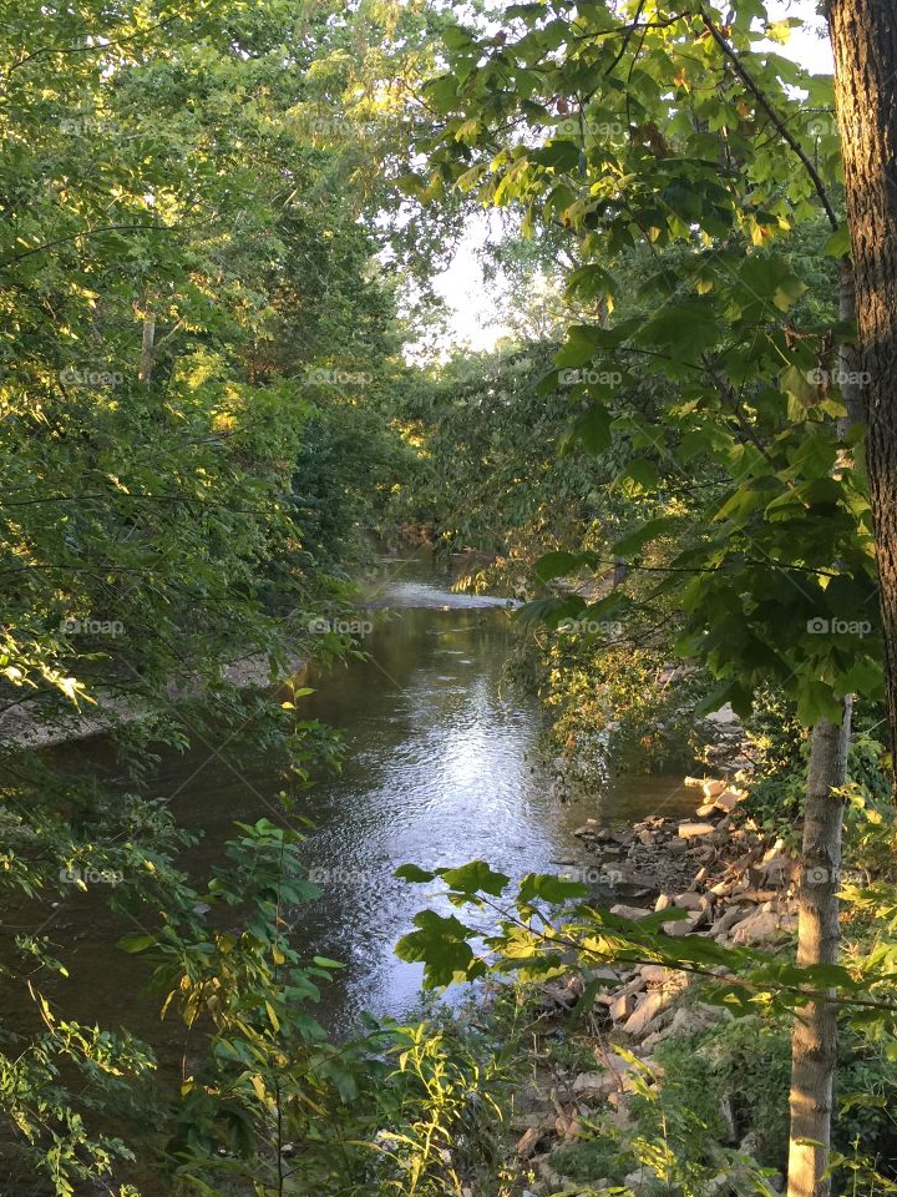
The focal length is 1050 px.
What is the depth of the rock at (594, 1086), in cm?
735.5
